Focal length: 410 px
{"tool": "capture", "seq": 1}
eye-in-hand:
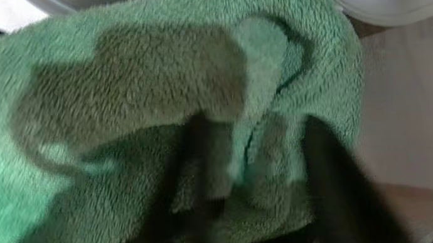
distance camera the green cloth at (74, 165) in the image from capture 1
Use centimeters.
13.2 centimetres

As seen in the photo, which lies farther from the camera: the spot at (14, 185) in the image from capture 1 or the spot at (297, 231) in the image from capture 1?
The spot at (297, 231) in the image from capture 1

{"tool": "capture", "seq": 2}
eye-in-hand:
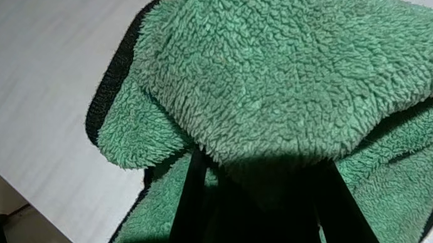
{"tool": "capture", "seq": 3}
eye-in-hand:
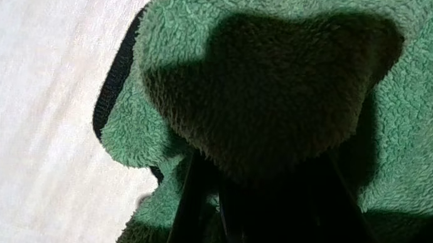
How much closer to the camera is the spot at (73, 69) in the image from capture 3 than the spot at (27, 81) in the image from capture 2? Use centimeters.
14.1 centimetres

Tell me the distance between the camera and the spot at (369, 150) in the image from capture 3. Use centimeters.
11.4 centimetres

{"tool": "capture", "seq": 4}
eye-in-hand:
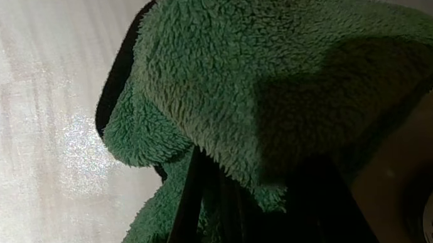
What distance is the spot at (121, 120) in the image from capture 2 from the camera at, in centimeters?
11.9 centimetres

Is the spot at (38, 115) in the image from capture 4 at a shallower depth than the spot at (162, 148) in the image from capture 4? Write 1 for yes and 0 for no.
0

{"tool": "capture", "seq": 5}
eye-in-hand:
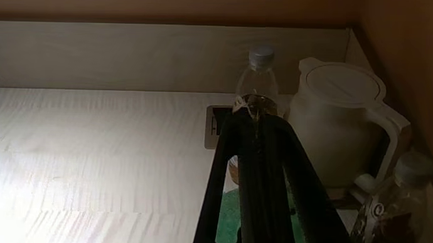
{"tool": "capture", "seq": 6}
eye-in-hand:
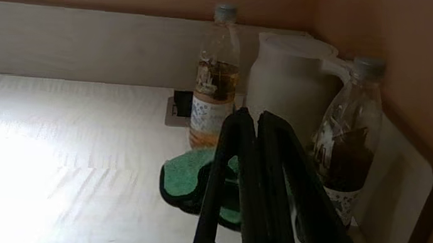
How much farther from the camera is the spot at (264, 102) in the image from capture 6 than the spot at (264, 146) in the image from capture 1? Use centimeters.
44.8 centimetres

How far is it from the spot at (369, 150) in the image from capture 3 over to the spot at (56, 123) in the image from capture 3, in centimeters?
12.4 centimetres

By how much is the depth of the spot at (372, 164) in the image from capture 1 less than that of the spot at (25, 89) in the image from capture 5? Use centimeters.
64.2 centimetres

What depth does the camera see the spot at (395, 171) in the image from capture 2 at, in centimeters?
12.8 centimetres

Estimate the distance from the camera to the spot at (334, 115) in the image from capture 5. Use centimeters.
52.3 centimetres

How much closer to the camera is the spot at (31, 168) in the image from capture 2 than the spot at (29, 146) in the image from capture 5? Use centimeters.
43.4 centimetres

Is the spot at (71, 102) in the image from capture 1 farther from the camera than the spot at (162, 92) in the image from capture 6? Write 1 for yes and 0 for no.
0

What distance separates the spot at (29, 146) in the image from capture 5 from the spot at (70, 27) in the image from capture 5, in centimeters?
23.7 centimetres

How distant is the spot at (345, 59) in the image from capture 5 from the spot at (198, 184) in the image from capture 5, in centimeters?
38.0 centimetres

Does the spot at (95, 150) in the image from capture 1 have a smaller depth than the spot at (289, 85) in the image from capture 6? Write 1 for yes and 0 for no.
1

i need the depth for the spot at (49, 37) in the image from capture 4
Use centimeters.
26.8 centimetres

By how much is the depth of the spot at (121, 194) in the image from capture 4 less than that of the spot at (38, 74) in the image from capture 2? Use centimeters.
4.5 centimetres

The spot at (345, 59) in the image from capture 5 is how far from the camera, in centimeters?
78.3 centimetres

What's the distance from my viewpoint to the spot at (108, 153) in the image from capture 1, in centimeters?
13.4 centimetres

